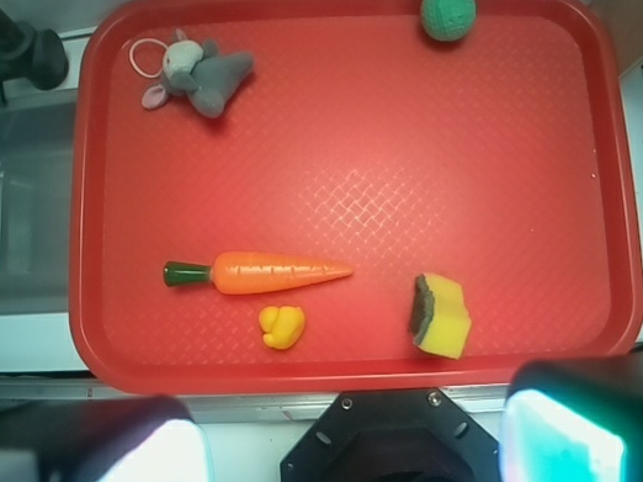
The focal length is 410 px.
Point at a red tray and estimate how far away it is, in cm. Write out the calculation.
Pixel: (355, 137)
Edge pixels: (73, 198), (631, 175)
Size in pixels = √((631 - 73)² + (198 - 175)²) = 558 px
True size ≈ 41.2 cm
Distance from the camera = focal length · true size / size in pixels = 410 · 41.2 / 558 = 30.3 cm
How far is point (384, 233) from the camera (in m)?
0.298
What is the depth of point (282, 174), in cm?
29.9
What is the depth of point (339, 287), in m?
0.293
